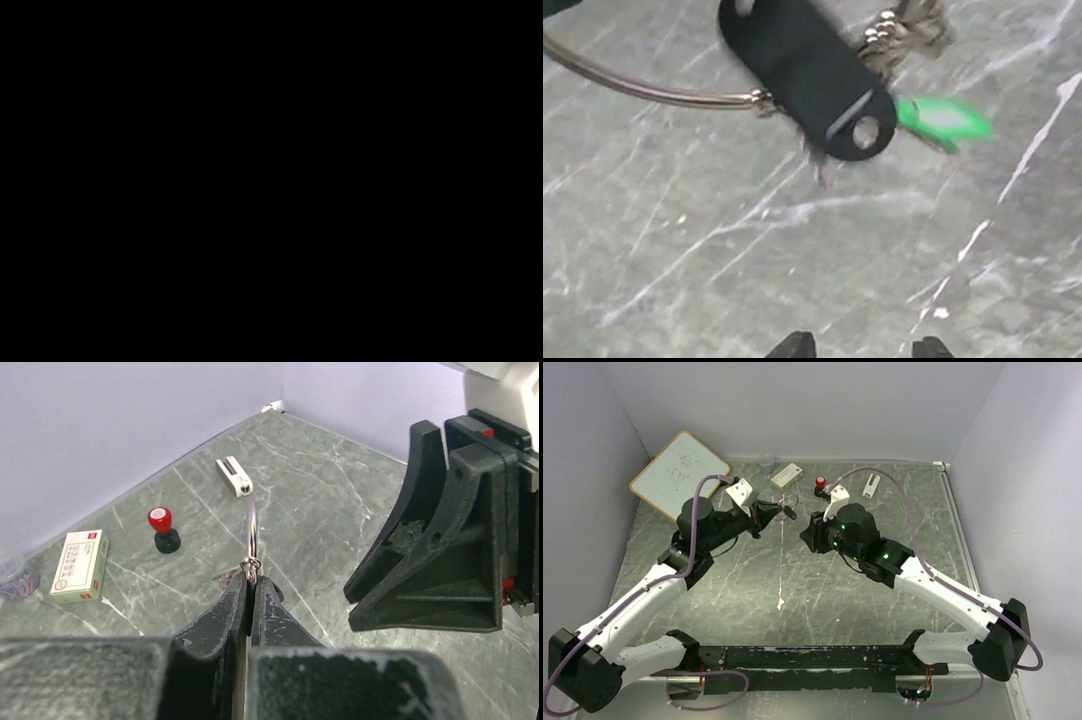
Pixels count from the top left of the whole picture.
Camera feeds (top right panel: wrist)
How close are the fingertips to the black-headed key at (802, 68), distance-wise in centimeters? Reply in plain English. Looks like 6.3 centimetres.
